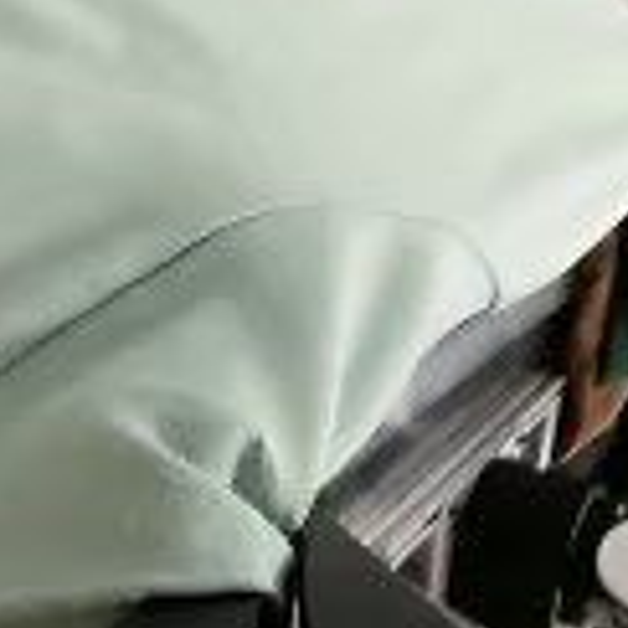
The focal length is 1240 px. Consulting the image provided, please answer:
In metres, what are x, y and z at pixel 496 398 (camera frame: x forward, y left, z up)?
(0.866, -0.127, -0.059)

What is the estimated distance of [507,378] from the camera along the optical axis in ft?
2.879

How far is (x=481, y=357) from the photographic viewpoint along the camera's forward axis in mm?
802

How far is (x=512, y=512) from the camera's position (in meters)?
0.770

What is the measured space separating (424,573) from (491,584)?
54 millimetres

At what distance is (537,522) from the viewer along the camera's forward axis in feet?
2.494

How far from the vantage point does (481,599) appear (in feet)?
2.552

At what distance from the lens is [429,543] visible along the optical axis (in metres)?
0.738

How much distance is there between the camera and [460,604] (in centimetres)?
79.0

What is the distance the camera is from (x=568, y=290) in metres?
0.954

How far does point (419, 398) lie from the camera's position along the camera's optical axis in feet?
2.335

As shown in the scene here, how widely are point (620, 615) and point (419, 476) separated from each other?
153mm

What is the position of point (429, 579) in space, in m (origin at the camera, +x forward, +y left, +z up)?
(0.751, -0.071, -0.162)

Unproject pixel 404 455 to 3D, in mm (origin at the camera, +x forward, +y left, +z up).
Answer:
(718, -52, -82)

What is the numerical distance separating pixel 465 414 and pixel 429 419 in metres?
0.070

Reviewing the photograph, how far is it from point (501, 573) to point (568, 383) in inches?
10.37
